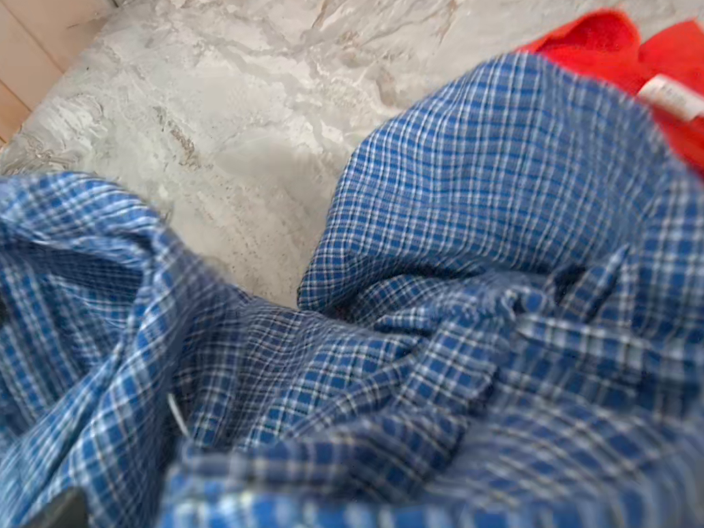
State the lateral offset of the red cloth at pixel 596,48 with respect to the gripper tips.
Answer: 0.165 m right
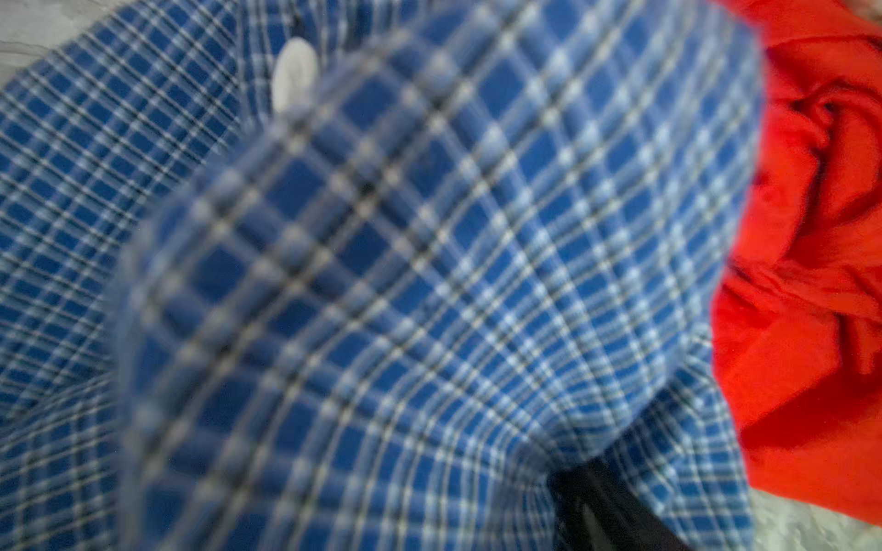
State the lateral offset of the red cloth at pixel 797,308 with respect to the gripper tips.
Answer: 0.180 m right
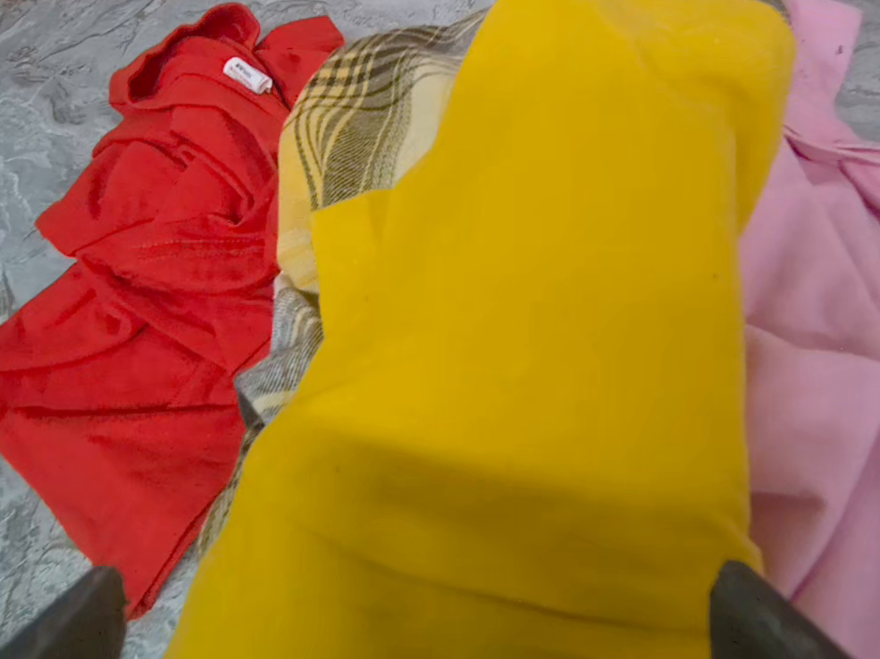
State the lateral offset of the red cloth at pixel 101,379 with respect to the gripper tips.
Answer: 0.153 m left
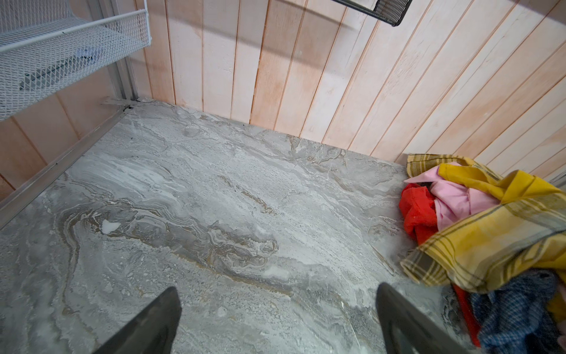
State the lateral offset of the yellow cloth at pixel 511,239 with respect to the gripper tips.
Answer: 0.315 m right
